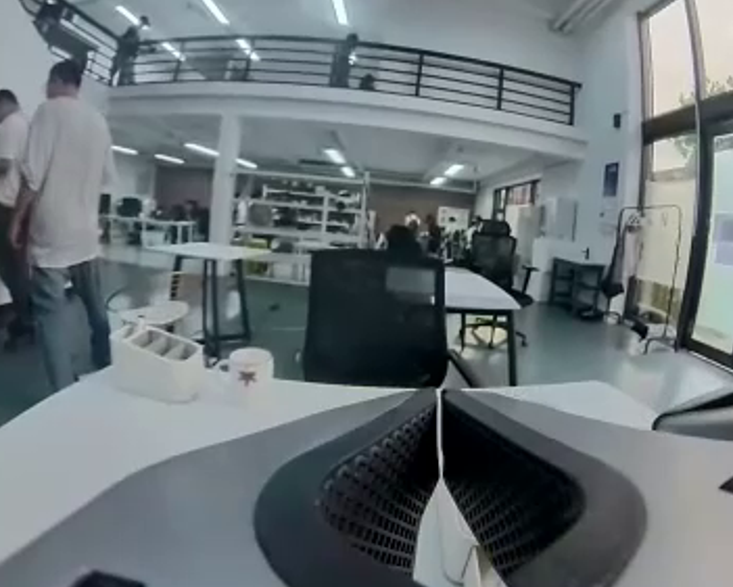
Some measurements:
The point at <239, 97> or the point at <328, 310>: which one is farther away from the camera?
point at <239, 97>
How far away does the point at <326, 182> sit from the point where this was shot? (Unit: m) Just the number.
4.95
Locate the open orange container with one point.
open orange container not visible
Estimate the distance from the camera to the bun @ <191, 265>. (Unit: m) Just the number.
not in this picture
